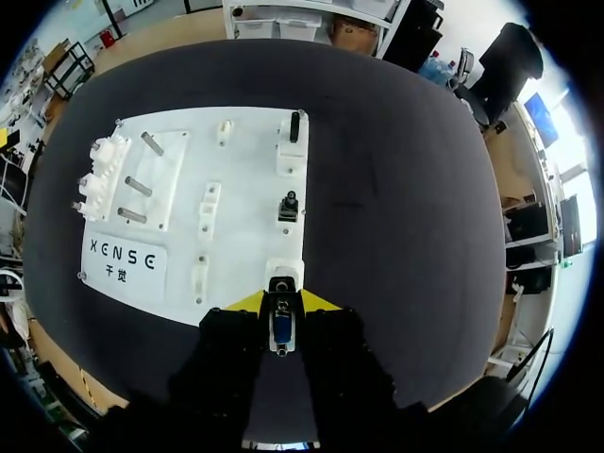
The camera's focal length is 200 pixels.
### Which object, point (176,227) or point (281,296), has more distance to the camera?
point (176,227)

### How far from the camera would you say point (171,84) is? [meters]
0.226 m

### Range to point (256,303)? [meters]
0.094 m

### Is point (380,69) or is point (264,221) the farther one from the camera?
point (380,69)

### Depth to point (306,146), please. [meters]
0.187 m

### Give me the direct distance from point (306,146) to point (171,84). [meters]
0.263 m

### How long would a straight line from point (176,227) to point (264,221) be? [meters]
0.094 m

